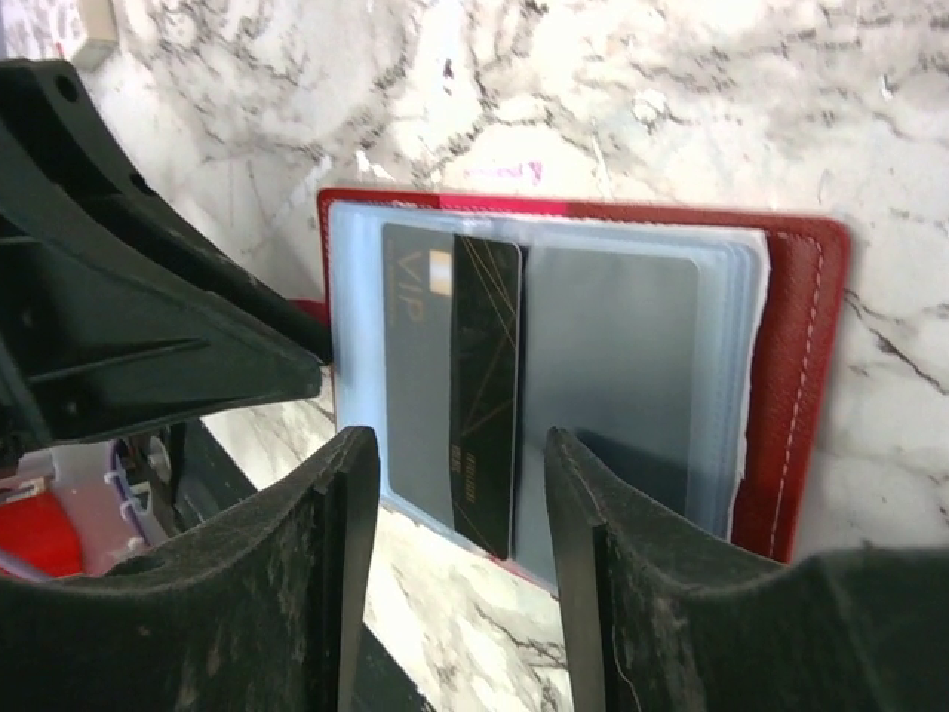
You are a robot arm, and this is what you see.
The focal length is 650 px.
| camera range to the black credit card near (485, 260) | 0.16 m |
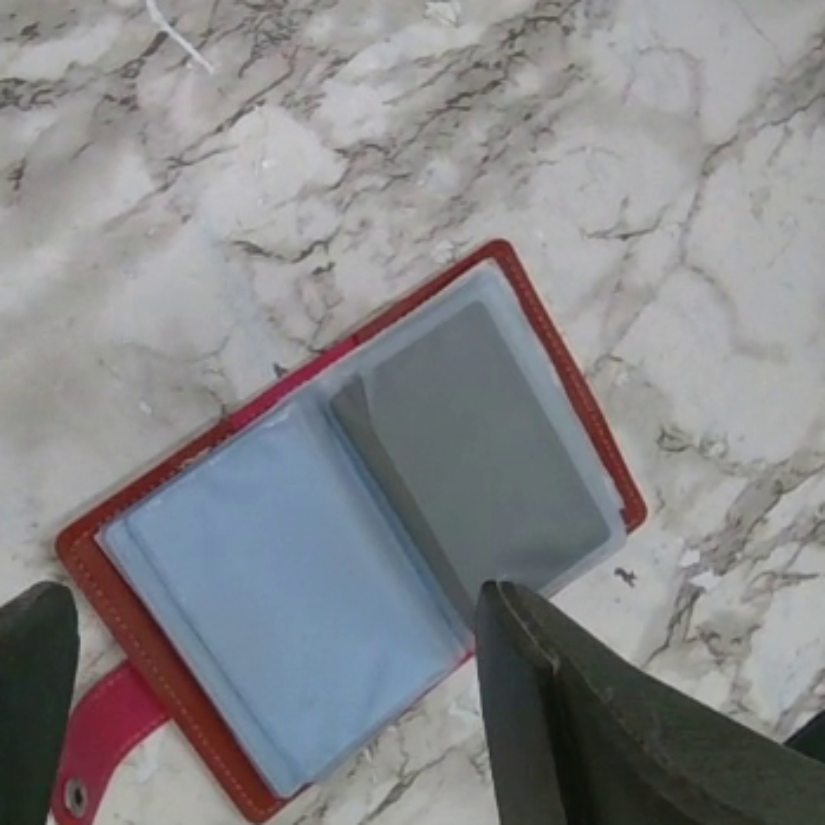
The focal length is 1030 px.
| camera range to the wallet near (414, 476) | 0.29 m |
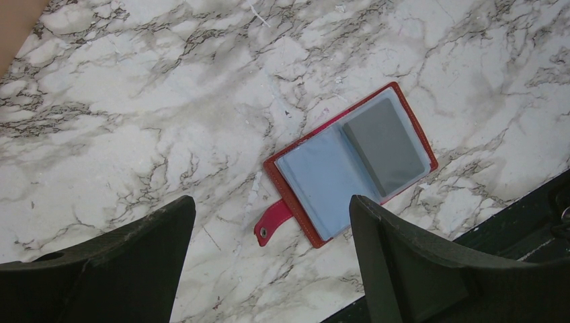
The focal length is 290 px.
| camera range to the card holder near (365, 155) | 0.29 m |
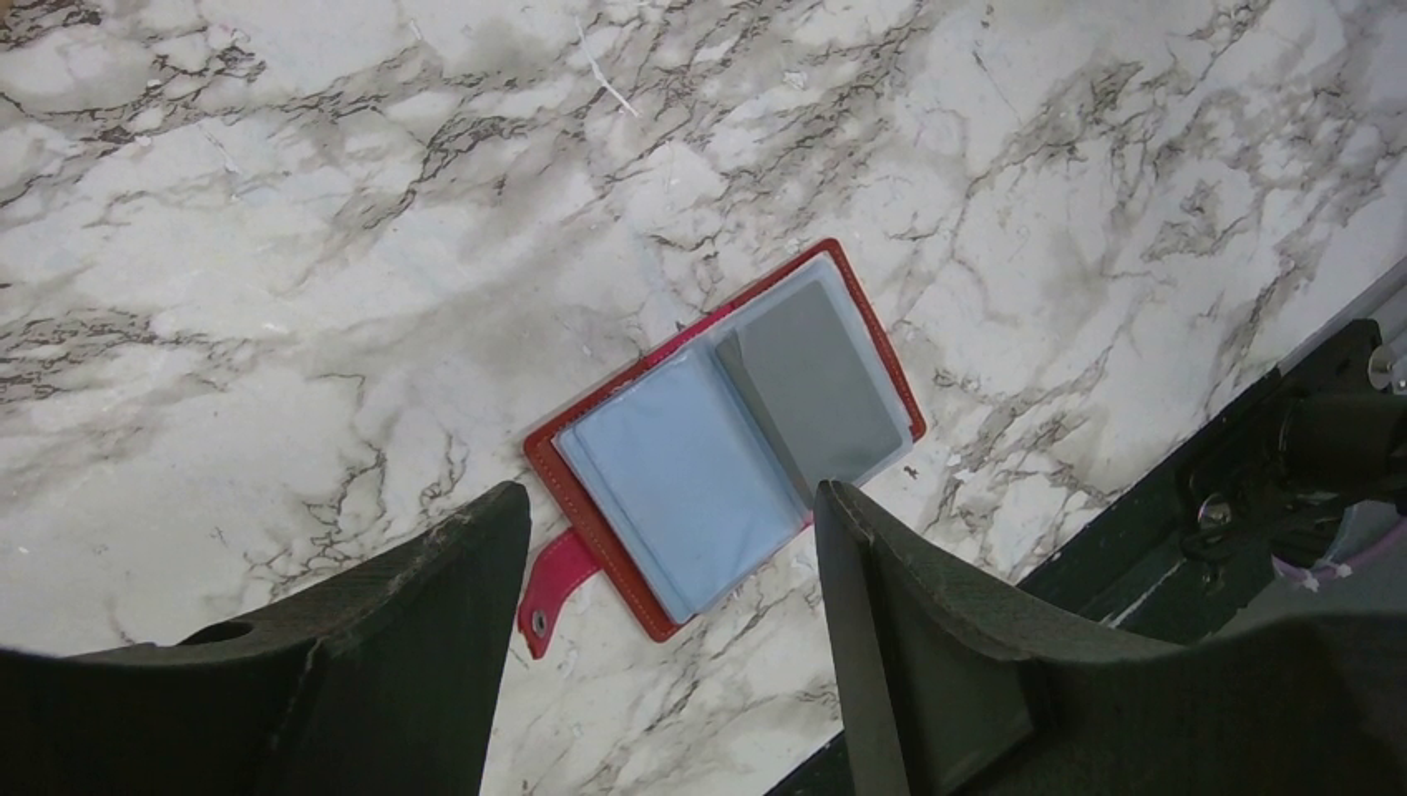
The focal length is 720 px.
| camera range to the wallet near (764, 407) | 0.30 m |
